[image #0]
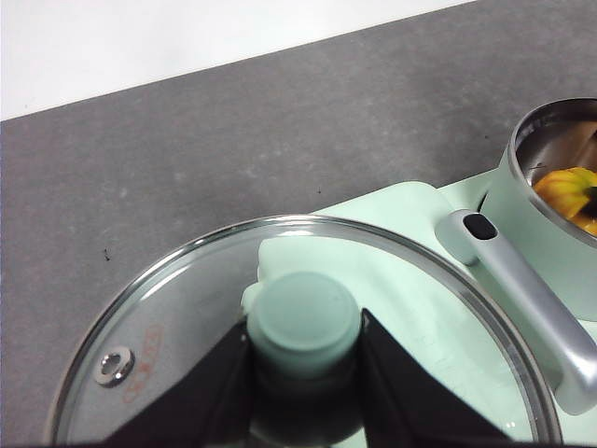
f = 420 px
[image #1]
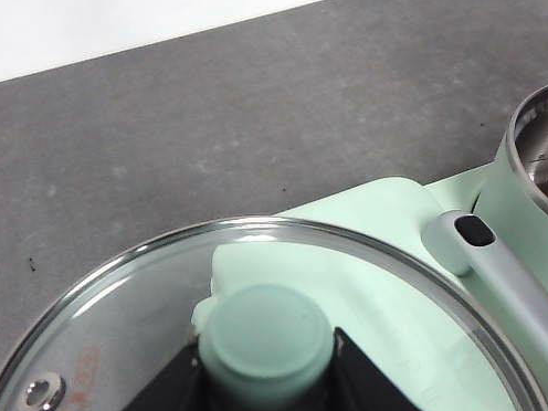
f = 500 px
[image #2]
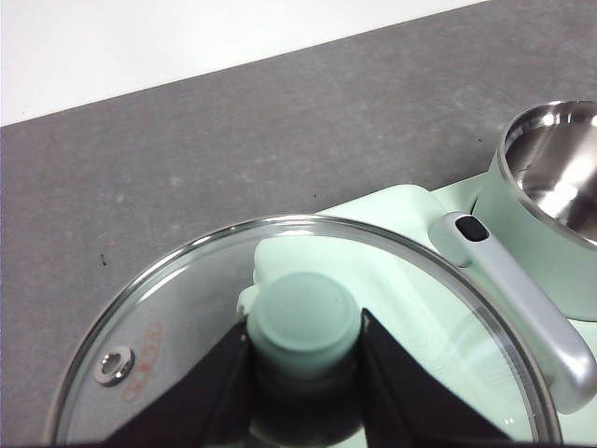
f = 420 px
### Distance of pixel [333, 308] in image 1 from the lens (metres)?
approximately 0.161 m

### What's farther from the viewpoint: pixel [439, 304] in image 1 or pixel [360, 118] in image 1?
pixel [360, 118] in image 1

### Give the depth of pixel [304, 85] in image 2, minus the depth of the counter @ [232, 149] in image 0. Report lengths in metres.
0.091 m

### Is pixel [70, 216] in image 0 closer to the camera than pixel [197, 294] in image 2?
nope

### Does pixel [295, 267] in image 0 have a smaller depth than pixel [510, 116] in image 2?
yep

